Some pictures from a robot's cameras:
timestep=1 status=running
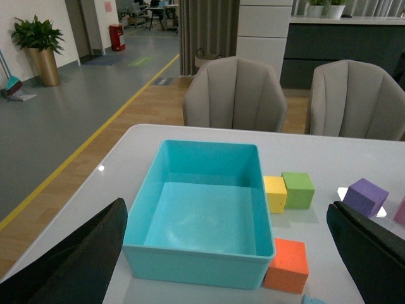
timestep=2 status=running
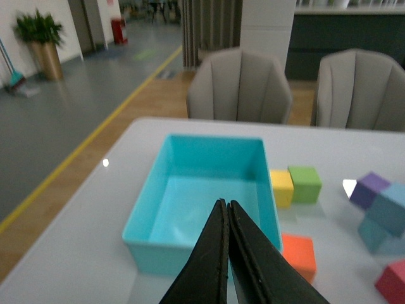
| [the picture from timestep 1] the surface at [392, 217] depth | 55.3 cm. |
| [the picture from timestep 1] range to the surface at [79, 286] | 7.0 cm. |
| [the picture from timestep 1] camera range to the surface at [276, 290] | 42.1 cm. |
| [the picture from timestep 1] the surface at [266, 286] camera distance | 42.3 cm. |
